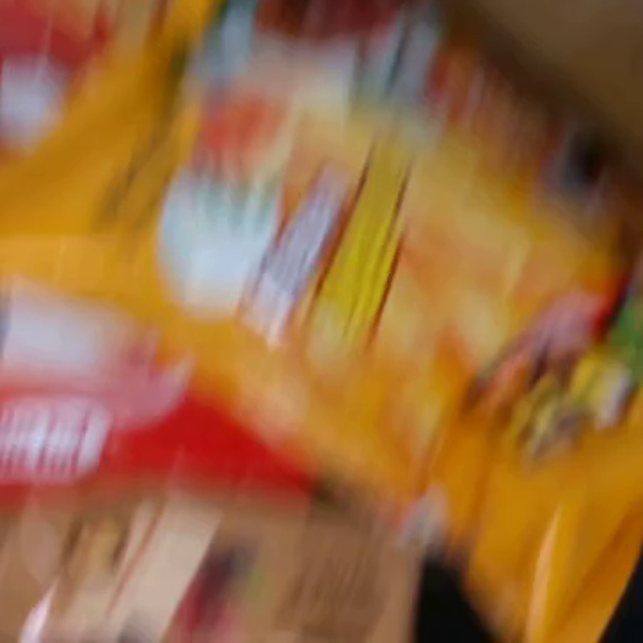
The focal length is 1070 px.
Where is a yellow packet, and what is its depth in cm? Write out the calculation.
Pixel: (464, 336)
Endpoints: (265, 432), (493, 89)
Span in pixels = √((493 − 265)² + (432 − 89)²) = 412 px
Real span ≈ 11.6 cm
Depth = focal length × real span ÷ span in pixels = 1070 × 11.6 ÷ 412 = 30.1 cm
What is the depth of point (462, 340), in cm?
28.2
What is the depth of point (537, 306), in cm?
28.7
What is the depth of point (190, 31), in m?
0.294
